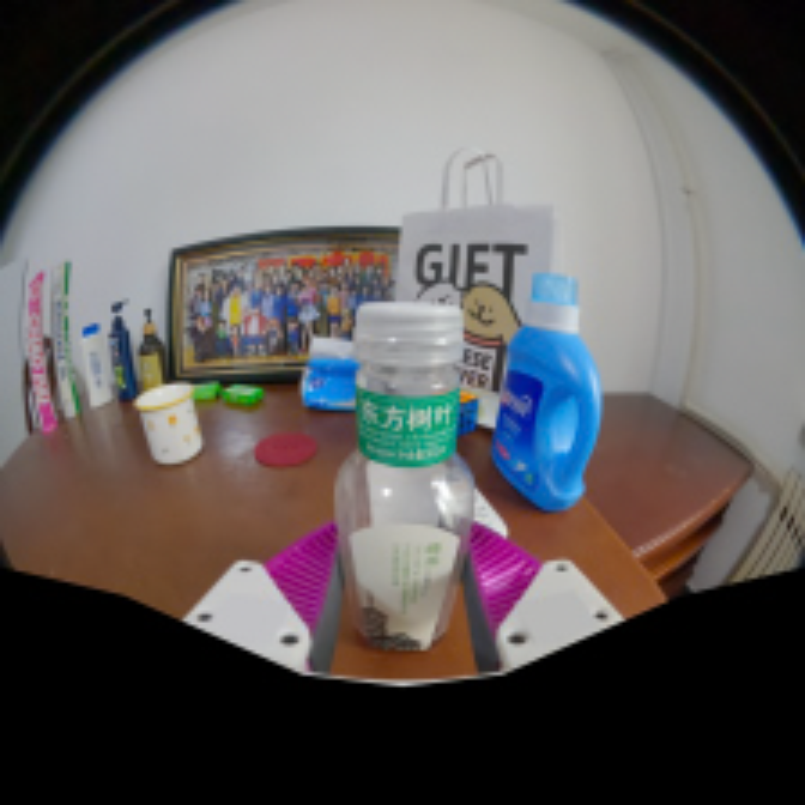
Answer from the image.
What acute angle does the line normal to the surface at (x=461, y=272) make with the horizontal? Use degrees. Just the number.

1

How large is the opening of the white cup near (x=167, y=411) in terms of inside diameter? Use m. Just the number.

0.085

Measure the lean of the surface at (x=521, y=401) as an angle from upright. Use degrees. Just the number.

2

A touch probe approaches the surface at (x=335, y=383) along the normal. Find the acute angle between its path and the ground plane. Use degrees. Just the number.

20

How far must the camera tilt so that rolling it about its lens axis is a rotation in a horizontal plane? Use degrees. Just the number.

68

